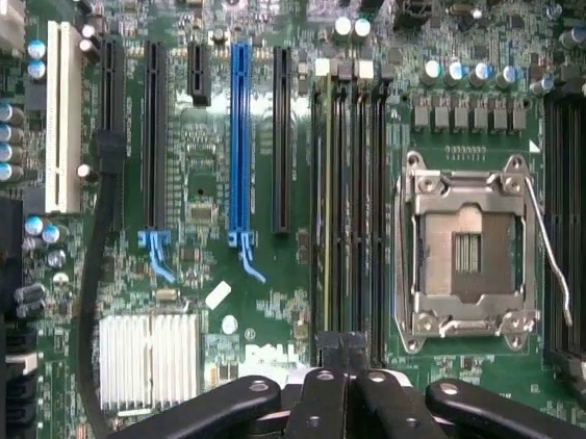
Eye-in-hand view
### Distance of the motherboard at (254,308) from the lens? Measure in inches.
~8.0 inches.

### Give the depth of the spot at pixel (309,164) relative to the camera. Measure in inches.
~8.1 inches.

### Estimate how far the motherboard at (254,308) lies from the spot at pixel (116,39) in the physical scene. Measure in inches.
~5.7 inches.

### Camera-to-spot at pixel (116,39) range? Measure in inches.
~7.7 inches.

